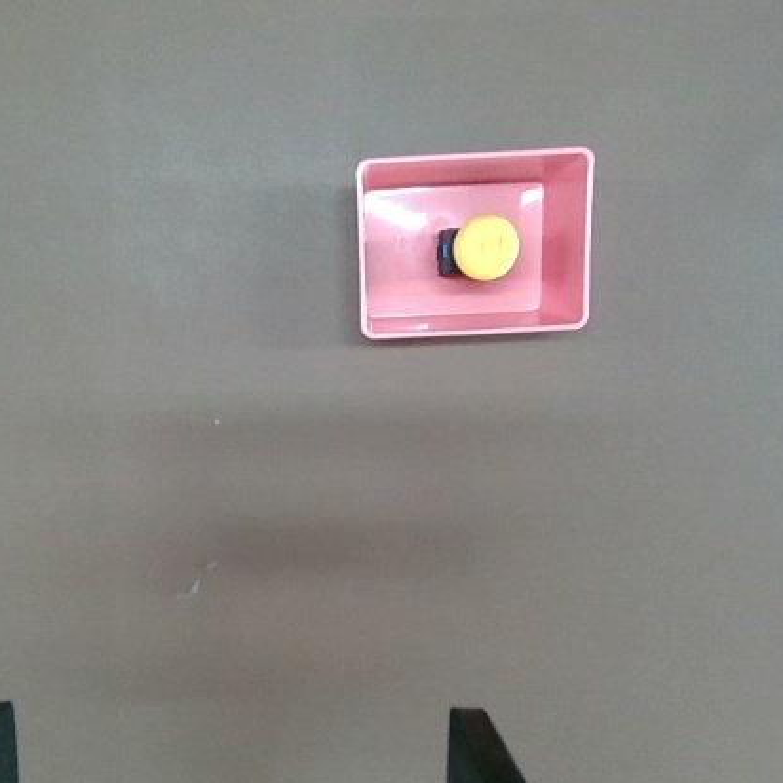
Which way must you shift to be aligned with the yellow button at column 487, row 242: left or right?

Right!

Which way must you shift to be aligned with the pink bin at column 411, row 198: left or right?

Right!

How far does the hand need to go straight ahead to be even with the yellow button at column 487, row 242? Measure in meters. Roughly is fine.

0.30 m more.

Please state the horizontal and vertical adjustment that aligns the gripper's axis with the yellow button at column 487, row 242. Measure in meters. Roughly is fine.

It's 0.13 m right and 0.16 m up.

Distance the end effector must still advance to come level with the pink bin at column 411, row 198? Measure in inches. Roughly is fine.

Approx. 15 in.

